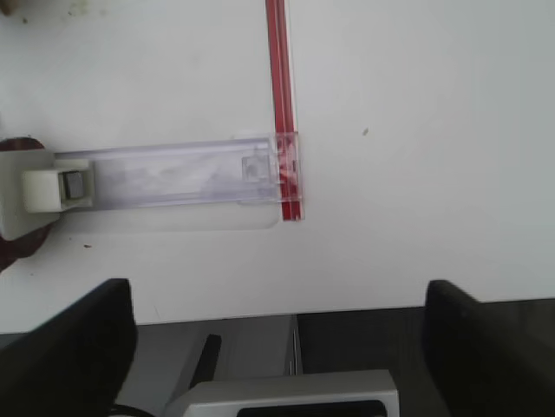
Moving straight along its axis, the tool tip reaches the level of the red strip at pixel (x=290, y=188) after 12.4 centimetres.
